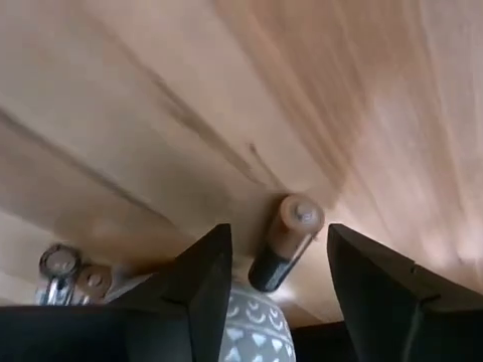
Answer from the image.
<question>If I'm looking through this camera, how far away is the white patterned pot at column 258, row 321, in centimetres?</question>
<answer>13</answer>
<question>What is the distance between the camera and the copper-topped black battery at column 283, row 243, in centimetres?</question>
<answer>11</answer>
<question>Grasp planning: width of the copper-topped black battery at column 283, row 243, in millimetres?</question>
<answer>14</answer>
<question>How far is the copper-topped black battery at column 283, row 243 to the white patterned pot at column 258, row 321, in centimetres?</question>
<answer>4</answer>
